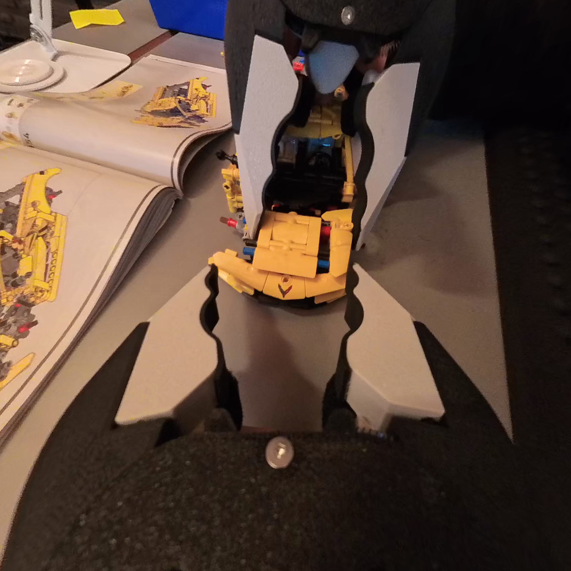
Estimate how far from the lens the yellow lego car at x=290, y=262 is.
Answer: 0.151 m
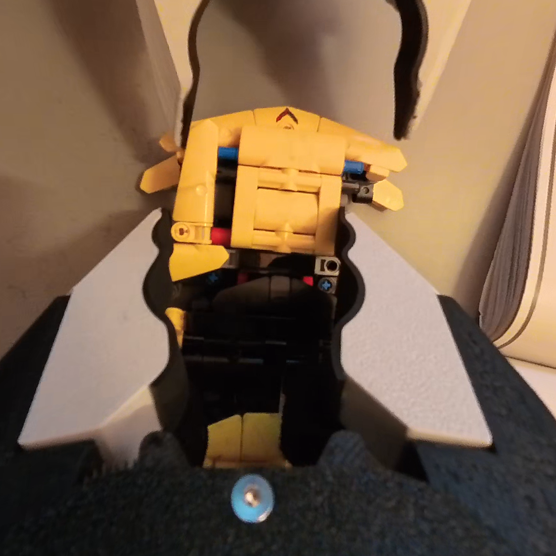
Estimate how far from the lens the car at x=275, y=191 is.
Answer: 0.135 m
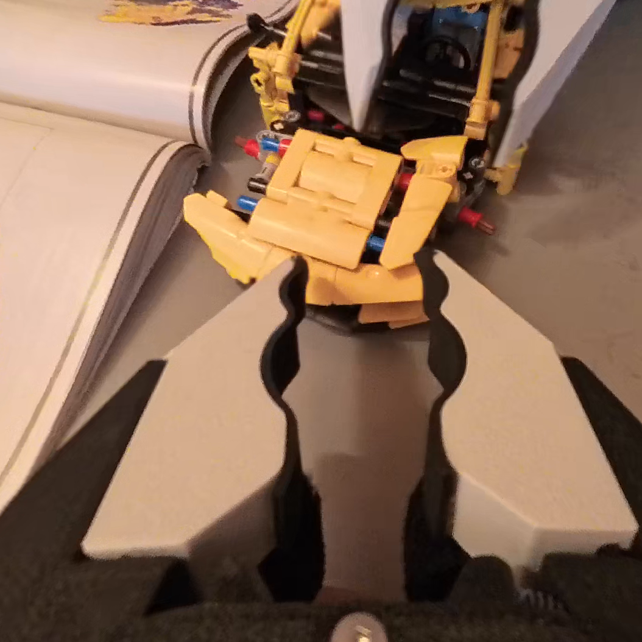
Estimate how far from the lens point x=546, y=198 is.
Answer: 0.208 m
